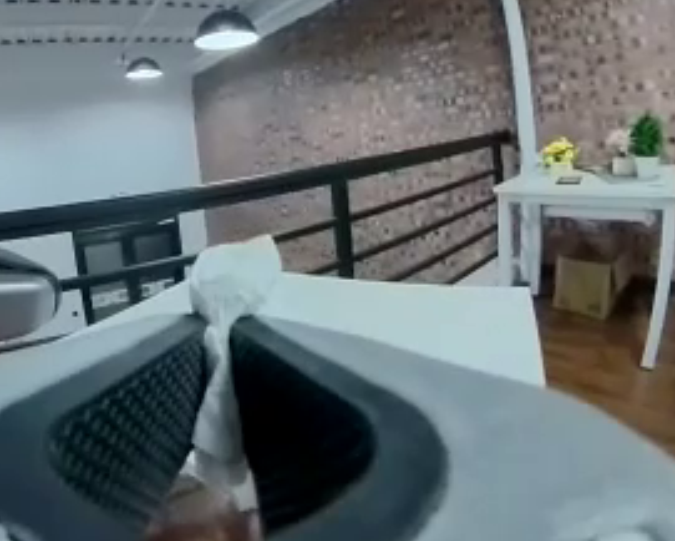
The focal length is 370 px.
Tell me: the surface at x=105, y=51 or the surface at x=519, y=213, which is nearer the camera? Answer: The surface at x=519, y=213
Tell me: the surface at x=272, y=58 or the surface at x=178, y=148, which is nearer the camera? Answer: The surface at x=272, y=58
Tell me: the surface at x=447, y=243 or the surface at x=437, y=61, which is nearer the camera? Answer: The surface at x=437, y=61
